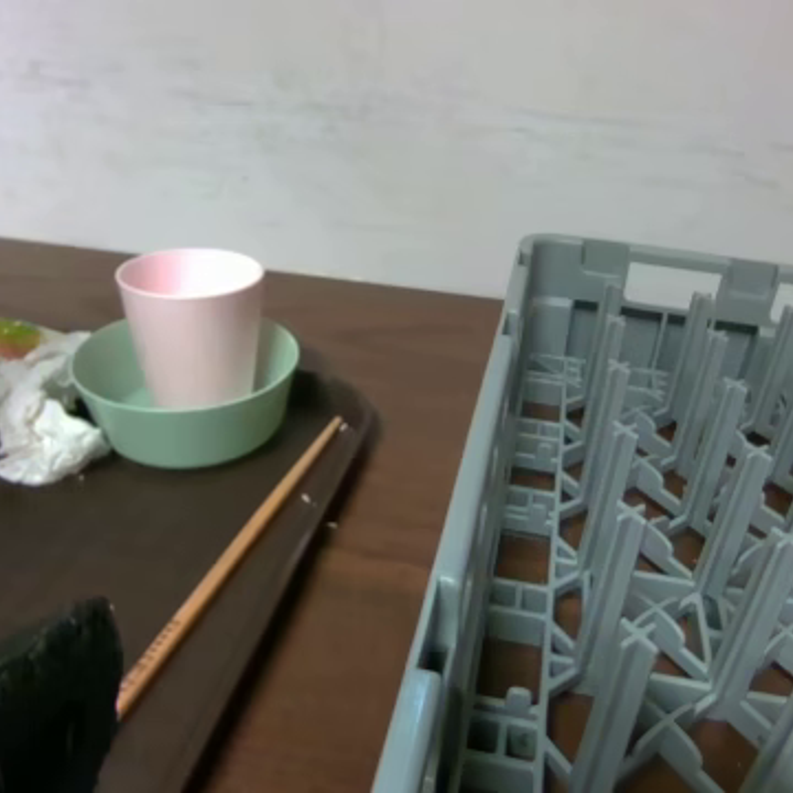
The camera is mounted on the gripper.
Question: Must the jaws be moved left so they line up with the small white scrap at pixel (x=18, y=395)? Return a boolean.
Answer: True

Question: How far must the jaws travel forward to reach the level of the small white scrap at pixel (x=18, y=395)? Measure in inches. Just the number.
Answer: 10.1

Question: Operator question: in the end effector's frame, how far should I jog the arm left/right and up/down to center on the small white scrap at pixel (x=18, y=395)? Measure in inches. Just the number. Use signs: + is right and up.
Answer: (-8.9, -3.2)

